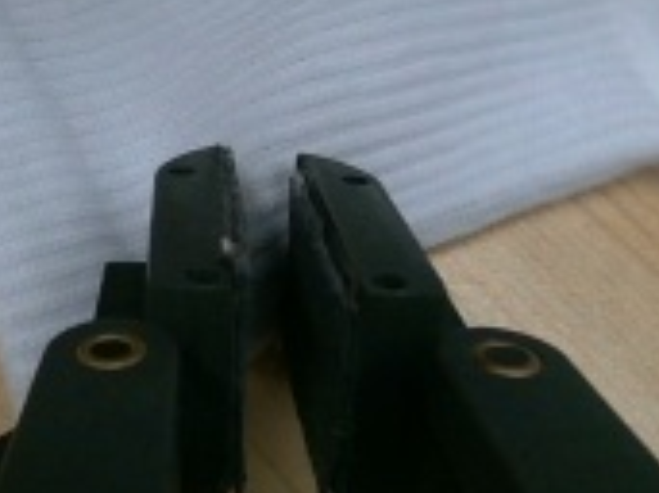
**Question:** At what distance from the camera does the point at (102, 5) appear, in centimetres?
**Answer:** Approximately 11.4 cm.

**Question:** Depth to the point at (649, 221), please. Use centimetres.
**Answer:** I'd estimate 12.7 cm.

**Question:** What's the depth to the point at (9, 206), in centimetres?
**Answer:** 9.2 cm, roughly.

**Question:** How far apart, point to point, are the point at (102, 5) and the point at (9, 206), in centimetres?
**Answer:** It comes to 3.7 cm.

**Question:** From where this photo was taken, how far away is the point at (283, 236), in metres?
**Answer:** That's 0.099 m.

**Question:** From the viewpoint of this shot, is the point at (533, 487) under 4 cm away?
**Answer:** no

